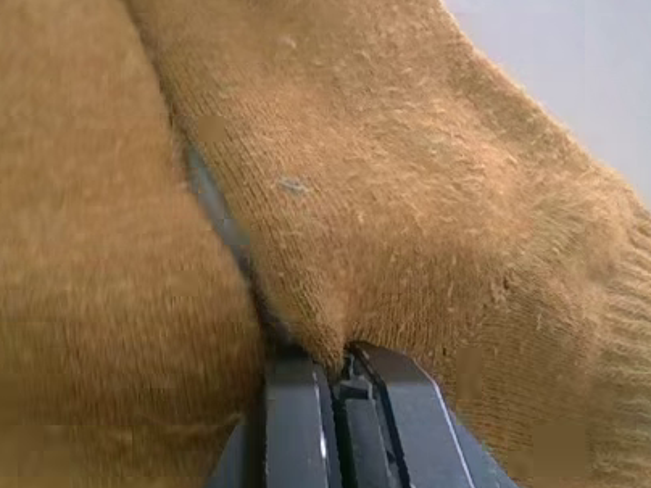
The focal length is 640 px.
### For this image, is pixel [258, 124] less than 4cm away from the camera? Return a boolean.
false

